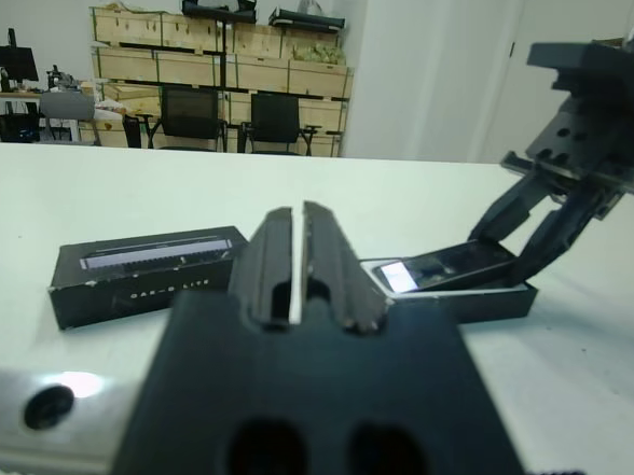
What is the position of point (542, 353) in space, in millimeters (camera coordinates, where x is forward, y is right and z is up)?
(204, 139, -72)

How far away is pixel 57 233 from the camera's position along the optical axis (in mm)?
276

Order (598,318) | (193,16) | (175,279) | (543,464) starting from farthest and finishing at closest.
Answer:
1. (193,16)
2. (598,318)
3. (175,279)
4. (543,464)

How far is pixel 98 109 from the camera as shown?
1585 millimetres

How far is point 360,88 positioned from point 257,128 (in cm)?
61.7

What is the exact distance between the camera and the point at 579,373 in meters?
0.191

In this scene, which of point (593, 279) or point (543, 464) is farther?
point (593, 279)

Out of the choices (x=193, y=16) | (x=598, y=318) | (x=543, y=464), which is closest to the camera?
(x=543, y=464)

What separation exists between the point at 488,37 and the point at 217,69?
4.890 feet

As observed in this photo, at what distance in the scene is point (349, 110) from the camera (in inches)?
73.32

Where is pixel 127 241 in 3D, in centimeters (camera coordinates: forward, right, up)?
(20.1, -12.4, -0.3)

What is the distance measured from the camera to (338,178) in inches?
21.40

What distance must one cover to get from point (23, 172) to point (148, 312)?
410mm

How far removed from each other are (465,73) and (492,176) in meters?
1.494

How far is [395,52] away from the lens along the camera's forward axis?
1738 millimetres

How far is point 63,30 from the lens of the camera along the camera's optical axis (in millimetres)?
2259

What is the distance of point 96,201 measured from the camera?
13.91 inches

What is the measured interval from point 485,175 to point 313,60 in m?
1.514

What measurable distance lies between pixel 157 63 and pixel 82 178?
162.1 cm

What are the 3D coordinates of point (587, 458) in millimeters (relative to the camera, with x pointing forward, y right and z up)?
(141, 119, -98)

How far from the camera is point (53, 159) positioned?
49.2cm

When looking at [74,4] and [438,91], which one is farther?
[74,4]

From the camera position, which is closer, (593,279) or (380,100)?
(593,279)
